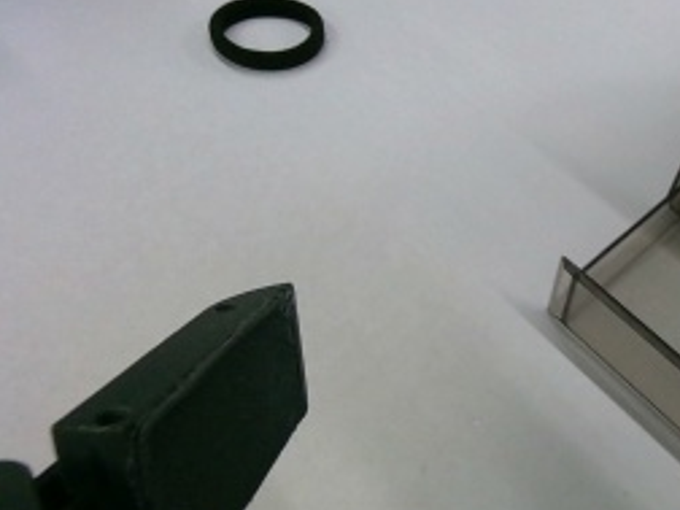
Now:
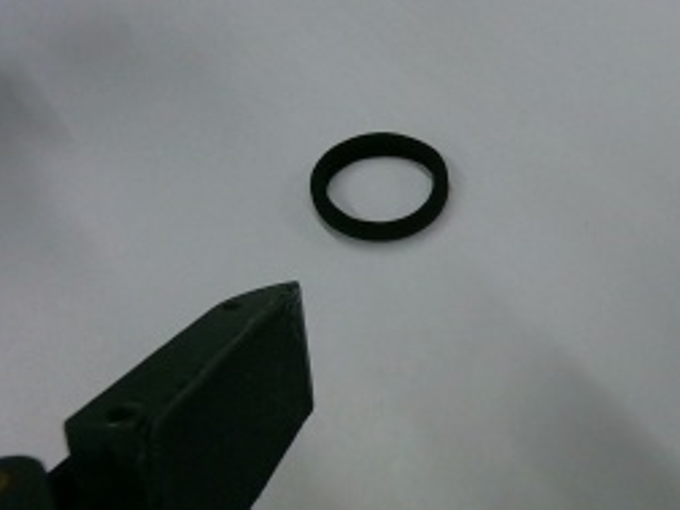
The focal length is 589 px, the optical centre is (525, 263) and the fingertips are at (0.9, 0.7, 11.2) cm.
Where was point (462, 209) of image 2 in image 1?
[335, 53]
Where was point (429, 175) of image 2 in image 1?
[308, 27]
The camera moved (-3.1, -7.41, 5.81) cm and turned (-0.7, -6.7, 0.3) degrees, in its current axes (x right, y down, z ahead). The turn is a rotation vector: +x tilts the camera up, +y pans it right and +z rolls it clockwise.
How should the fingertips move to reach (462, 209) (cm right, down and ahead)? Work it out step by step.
Same point in image 1: (335, 53)
Lens distortion: small
Without the rotation = (335, 53) rotated by (0.7, 6.7, -0.3) degrees = (407, 52)
Shift in y = 52 - 209 = -157 px
Pixels from centre = 52 - 263 = -211 px
Depth = (focal length * move down - pixels from centre * move ahead) / shift = (589 * (-7.41) - (-211) * 5.81) / (-157) = (-4364.49 - (-1225.91)) / (-157) = -3138.58 / (-157) = 20.0 cm
Right of the camera = (x - centre x) * depth / focal length = (462 - 525) * 20.0 / 589 = -2.1 cm
Down from the camera = (y - centre y) * depth / focal length = (209 - 263) * 20.0 / 589 = -1.8 cm
From the fingertips = (right, down, depth) - fingertips = (-2.1, -1.8, 20.0) - (0.9, 0.7, 11.2) = (-3.0, -2.5, 8.8) cm
Between the fingers? no
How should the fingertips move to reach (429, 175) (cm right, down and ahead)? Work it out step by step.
Same point in image 1: (308, 27)
Lens distortion: small
Without the rotation = (308, 27) rotated by (0.7, 6.7, -0.3) degrees = (381, 28)
Shift in y = 28 - 175 = -147 px
Pixels from centre = 28 - 263 = -235 px
Depth = (focal length * move down - pixels from centre * move ahead) / shift = (589 * (-7.41) - (-235) * 5.81) / (-147) = (-4364.49 - (-1365.35)) / (-147) = -2999.14 / (-147) = 20.4 cm
Right of the camera = (x - centre x) * depth / focal length = (429 - 525) * 20.4 / 589 = -3.3 cm
Down from the camera = (y - centre y) * depth / focal length = (175 - 263) * 20.4 / 589 = -3.0 cm
From the fingertips = (right, down, depth) - fingertips = (-3.3, -3.0, 20.4) - (0.9, 0.7, 11.2) = (-4.2, -3.7, 9.2) cm
Between the fingers? no
